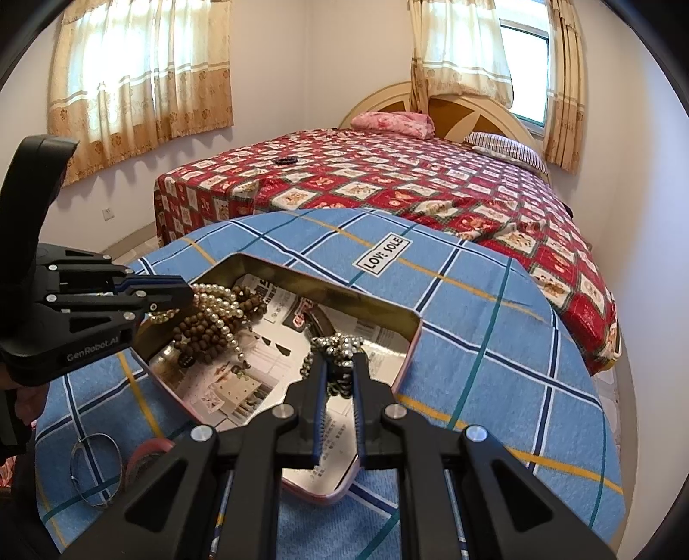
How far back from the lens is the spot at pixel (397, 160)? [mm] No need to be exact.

Seen from the camera, the spot at pixel (397, 160) lies at a depth of 859 mm.

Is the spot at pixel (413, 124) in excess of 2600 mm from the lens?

No.

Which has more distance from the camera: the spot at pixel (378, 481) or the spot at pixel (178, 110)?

Of the spot at pixel (178, 110) and the spot at pixel (378, 481), the camera is farther from the spot at pixel (178, 110).

